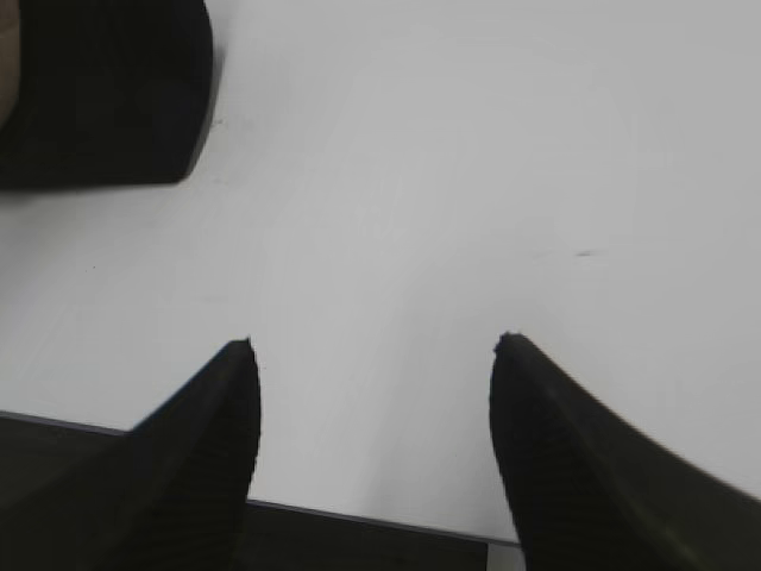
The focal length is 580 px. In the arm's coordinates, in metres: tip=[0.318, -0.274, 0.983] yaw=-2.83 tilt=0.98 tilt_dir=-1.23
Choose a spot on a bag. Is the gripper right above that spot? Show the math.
Bag: pixel (101, 83)
Spot straight below the gripper: (389, 529)
Gap right in the picture ≈ -0.171 m
Gap up in the picture ≈ 0.246 m
Picture right, in the arm's axes = (cos(yaw), sin(yaw)) = (cos(-2.83), sin(-2.83)) = (-0.952, -0.307)
Picture up, in the arm's axes = (-sin(yaw), cos(yaw)) = (0.307, -0.952)
Move = gap right × picture right + gap up × picture up = -0.171 × (-0.952, -0.307) + 0.246 × (0.307, -0.952) = (0.238, -0.182) m
Goal = tip + move = (0.318, -0.274) + (0.238, -0.182) = (0.556, -0.456) m
Distance to move = √(0.238² + (-0.182)²) = 0.300 m
Lined up (within 0.02 m)? 0.300 ≥ 0.02, so no
